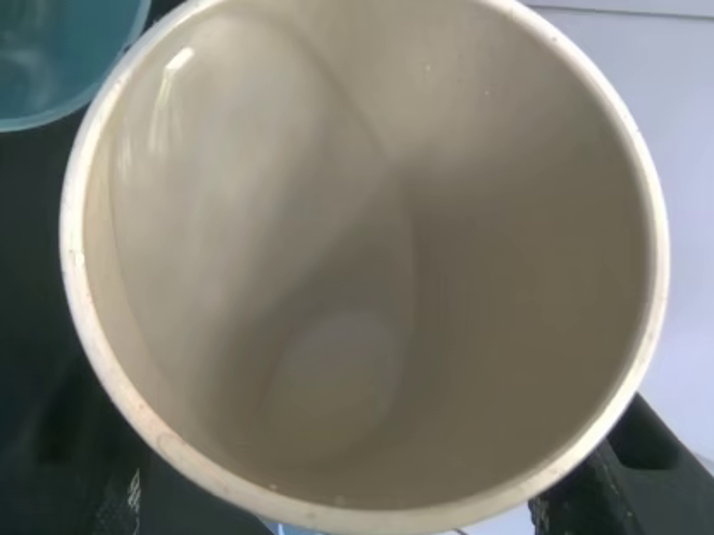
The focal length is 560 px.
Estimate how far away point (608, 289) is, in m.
0.083
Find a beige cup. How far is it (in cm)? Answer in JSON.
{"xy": [362, 257], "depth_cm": 12.9}
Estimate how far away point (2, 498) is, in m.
0.071
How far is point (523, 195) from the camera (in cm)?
10.1
